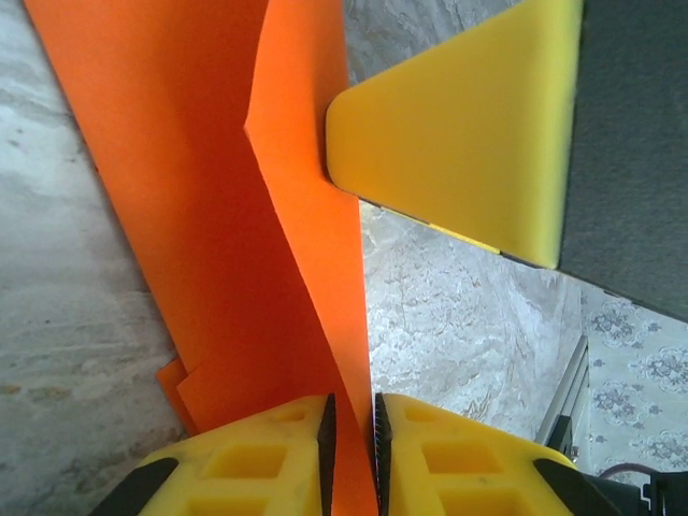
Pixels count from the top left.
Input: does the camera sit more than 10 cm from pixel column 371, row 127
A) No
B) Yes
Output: A) No
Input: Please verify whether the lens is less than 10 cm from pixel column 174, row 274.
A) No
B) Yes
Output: B) Yes
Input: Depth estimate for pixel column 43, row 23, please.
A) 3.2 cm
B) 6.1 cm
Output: B) 6.1 cm
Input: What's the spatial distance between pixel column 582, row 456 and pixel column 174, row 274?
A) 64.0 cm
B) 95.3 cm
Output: A) 64.0 cm
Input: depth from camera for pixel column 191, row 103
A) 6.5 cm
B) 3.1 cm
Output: A) 6.5 cm
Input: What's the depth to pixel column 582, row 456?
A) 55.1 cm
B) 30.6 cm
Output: A) 55.1 cm
